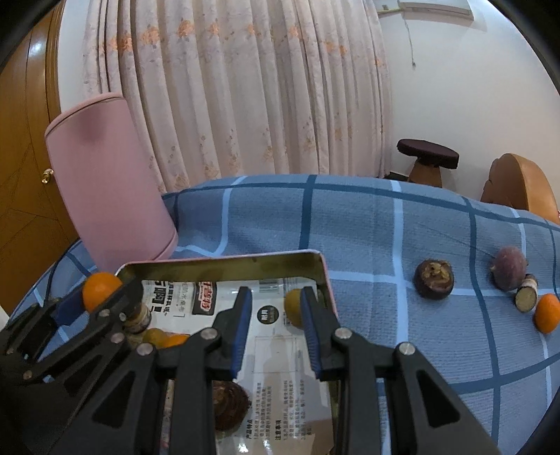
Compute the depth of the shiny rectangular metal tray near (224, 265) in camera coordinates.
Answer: ~18.4 centimetres.
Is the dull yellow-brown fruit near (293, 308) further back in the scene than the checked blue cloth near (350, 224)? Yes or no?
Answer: No.
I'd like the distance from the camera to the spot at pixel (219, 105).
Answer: ~82.0 centimetres.
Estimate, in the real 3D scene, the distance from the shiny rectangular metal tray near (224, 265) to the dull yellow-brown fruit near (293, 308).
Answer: ~7.0 centimetres.
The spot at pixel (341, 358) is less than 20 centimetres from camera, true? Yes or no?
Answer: Yes.
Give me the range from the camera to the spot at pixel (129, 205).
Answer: ~20.2 centimetres.
